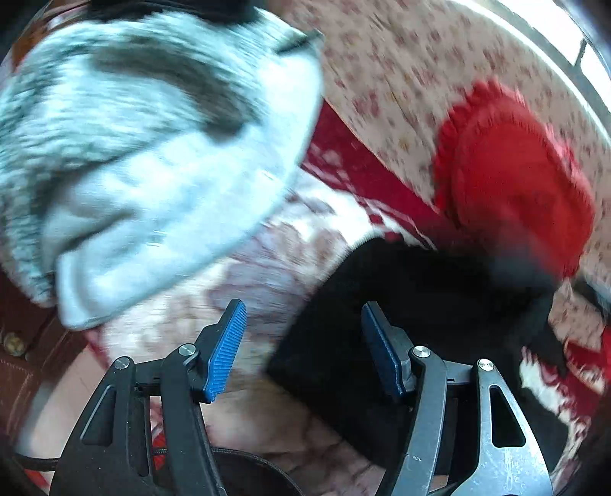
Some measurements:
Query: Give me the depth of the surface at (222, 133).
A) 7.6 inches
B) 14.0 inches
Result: A)
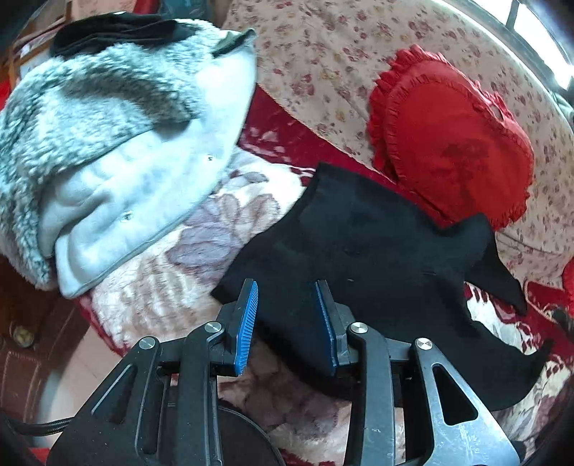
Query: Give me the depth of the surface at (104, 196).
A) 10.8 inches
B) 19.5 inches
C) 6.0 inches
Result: C)
